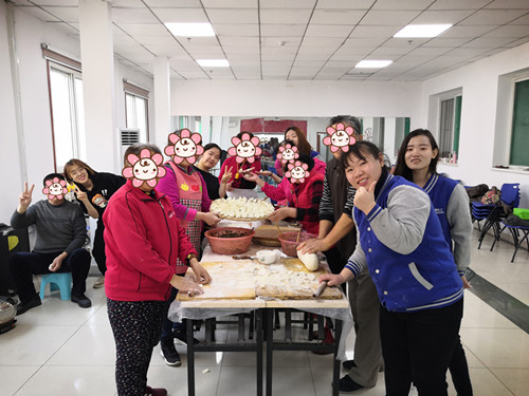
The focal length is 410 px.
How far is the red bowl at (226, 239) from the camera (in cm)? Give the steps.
Edge pixels: (205, 237), (253, 237)
Real size: about 33.9 cm
Size in pixels = 253 - 205 = 48 px
Distance from the camera = focal length * real size / size in pixels = 410 * 33.9 / 48 = 289.6 cm
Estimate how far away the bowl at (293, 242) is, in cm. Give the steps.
Edge pixels: (278, 237), (314, 237)
Real size: about 25.0 cm
Size in pixels = 314 - 278 = 36 px
Distance from the camera = focal length * real size / size in pixels = 410 * 25.0 / 36 = 284.7 cm
